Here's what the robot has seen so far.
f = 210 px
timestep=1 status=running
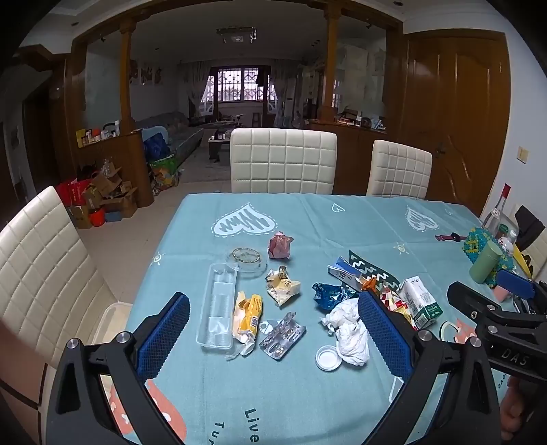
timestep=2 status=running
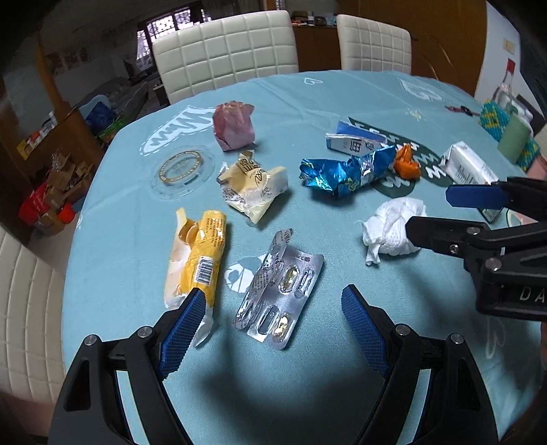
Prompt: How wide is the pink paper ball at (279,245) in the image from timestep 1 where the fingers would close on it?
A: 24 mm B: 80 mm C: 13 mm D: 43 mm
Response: D: 43 mm

